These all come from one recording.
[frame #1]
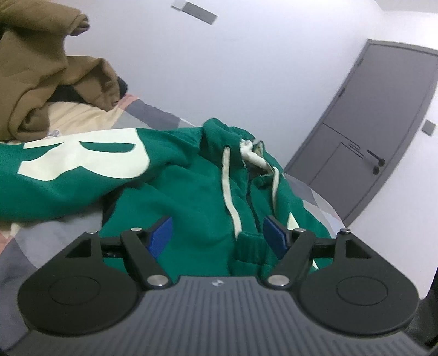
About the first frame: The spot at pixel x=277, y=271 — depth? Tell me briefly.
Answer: 66 millimeters or so.
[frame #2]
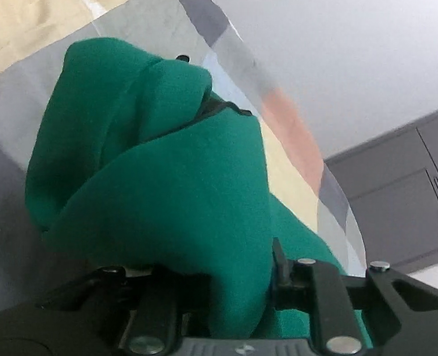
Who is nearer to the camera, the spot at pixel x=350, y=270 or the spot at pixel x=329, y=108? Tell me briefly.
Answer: That would be the spot at pixel x=350, y=270.
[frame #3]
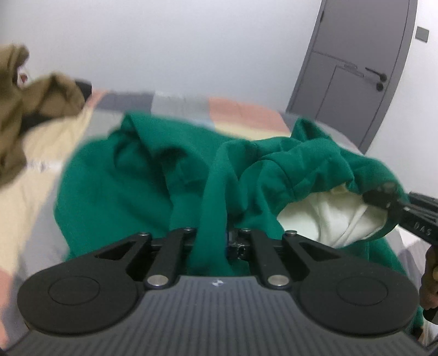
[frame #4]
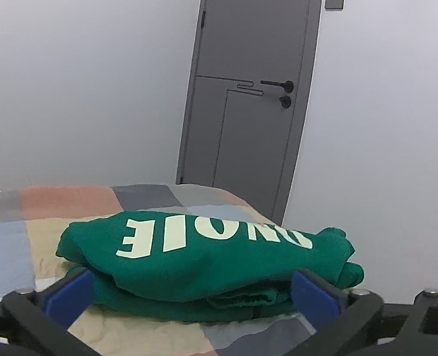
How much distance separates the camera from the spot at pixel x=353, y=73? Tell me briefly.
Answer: That's 1163 millimeters.
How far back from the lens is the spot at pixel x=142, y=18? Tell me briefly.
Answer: It's 1775 millimeters away.
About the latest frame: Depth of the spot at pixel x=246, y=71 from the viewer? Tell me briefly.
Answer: Roughly 1662 millimeters.
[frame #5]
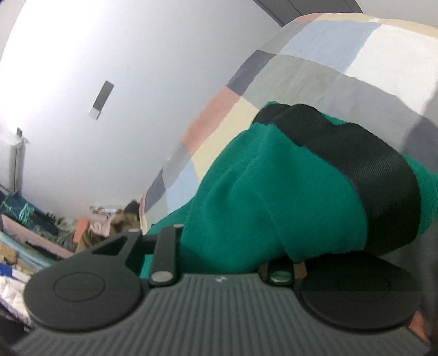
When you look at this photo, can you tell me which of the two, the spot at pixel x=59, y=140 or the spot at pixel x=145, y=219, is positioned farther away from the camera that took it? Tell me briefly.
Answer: The spot at pixel x=59, y=140 is farther.
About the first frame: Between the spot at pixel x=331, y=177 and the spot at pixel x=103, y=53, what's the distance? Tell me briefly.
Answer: That's roughly 2022 millimeters.
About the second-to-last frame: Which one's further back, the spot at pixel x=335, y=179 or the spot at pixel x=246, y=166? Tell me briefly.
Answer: It's the spot at pixel x=246, y=166.
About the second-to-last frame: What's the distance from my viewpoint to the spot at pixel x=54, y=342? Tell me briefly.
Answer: Close to 64 millimeters.
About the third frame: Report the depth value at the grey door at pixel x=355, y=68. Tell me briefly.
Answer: Roughly 1053 millimeters from the viewpoint.
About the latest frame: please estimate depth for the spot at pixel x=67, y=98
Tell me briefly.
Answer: Maybe 1385 millimeters.
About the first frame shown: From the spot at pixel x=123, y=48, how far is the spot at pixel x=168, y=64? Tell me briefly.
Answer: Best guess: 375 millimeters.
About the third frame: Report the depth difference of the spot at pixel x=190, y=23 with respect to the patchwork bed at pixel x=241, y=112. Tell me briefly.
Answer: The spot at pixel x=190, y=23 is farther by 573 millimeters.
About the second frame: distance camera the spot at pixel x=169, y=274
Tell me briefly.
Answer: I'd estimate 97 millimeters.
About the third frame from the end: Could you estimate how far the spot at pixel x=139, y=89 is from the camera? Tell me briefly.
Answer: Depth: 1410 millimeters.
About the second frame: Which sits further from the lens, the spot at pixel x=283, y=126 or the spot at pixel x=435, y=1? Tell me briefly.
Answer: The spot at pixel x=435, y=1, by depth.
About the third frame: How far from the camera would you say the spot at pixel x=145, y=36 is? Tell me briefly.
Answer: I'd say 1158 millimeters.
